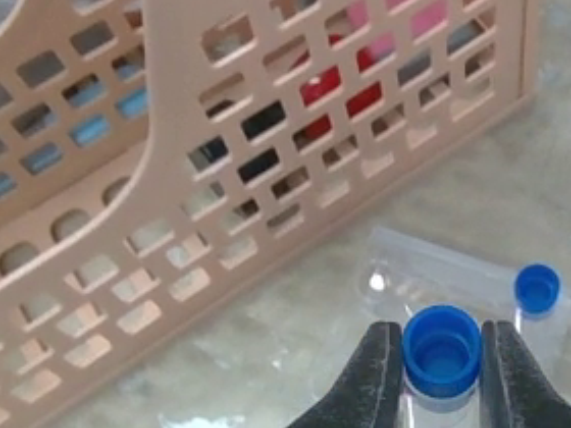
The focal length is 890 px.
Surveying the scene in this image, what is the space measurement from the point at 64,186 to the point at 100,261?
4.8cm

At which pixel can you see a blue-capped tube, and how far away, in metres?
[445, 353], 0.134 metres

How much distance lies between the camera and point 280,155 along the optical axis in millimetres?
295

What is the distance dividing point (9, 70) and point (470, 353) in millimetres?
232

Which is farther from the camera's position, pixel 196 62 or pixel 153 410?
pixel 153 410

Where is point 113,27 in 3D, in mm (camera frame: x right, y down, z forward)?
(-58, -65, 329)

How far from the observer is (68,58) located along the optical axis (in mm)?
329

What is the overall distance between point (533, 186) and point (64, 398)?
0.635ft

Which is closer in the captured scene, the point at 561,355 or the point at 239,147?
the point at 239,147

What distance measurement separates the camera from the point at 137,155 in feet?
1.248

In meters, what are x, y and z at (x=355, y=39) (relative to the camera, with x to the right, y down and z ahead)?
(0.022, -0.052, 0.268)

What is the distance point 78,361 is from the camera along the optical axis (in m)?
0.333

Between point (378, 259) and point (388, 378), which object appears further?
point (378, 259)

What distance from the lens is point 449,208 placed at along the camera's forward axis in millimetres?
348

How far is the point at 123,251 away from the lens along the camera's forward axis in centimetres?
28.9

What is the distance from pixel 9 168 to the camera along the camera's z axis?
0.356m

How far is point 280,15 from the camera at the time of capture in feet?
0.855

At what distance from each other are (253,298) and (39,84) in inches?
4.24
